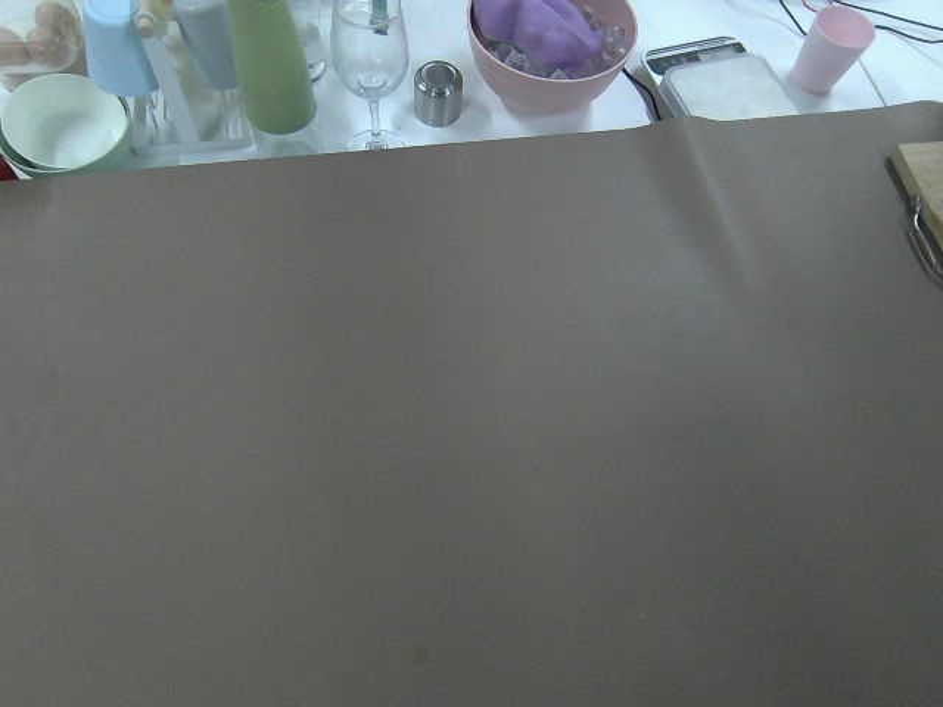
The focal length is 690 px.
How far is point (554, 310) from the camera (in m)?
0.60
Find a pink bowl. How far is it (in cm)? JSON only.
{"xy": [532, 95], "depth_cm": 75.1}
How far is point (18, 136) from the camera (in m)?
0.70
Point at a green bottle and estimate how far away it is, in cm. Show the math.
Position in the image: (267, 44)
Endpoints: (238, 72), (304, 56)
Span in pixels = sqrt((304 - 238)^2 + (72 - 56)^2) = 68 px
True span ≈ 6.2 cm
Depth = focal length * true span / span in pixels = 690 * 6.2 / 68 = 62.9 cm
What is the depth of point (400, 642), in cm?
47.9
